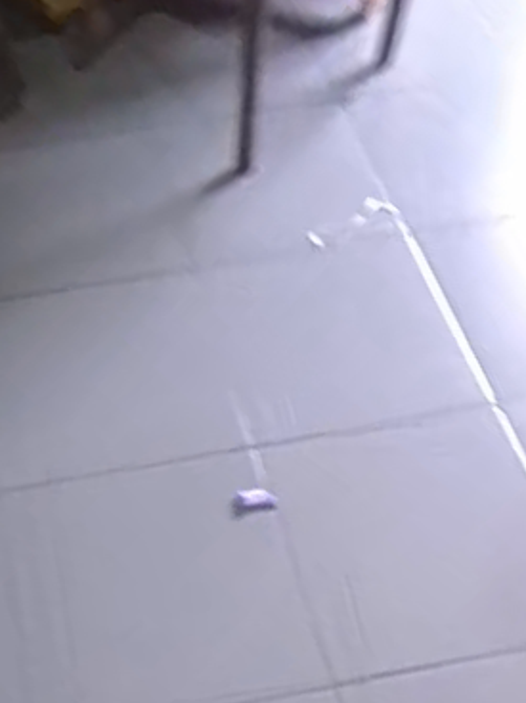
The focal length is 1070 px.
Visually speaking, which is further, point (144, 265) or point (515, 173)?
point (515, 173)

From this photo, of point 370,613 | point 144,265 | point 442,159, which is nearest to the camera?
point 370,613

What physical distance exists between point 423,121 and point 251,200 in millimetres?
455

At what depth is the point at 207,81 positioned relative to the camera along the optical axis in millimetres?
2181

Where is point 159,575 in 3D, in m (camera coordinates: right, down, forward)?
(-0.148, 0.320, 1.506)

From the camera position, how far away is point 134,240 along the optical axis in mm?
1972

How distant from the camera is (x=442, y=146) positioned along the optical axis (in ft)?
7.395

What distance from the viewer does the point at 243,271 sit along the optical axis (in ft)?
6.383

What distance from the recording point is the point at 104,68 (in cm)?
224.7

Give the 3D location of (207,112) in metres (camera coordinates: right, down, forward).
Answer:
(-0.114, -0.470, 2.155)

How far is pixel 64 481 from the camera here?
5.236 feet

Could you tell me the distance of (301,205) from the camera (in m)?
2.043

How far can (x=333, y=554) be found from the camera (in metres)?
1.579

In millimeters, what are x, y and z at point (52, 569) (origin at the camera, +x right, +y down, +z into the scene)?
(-306, 317, 1518)

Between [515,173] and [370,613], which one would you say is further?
[515,173]

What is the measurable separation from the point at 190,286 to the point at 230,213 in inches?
7.58

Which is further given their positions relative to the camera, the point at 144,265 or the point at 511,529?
the point at 144,265

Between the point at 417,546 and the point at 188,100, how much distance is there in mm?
1042

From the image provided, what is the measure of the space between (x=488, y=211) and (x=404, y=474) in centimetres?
73.2

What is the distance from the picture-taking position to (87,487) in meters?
1.595

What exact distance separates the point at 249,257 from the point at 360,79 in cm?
58.0

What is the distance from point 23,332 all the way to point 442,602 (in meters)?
0.793

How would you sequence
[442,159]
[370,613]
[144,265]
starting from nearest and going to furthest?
[370,613] < [144,265] < [442,159]
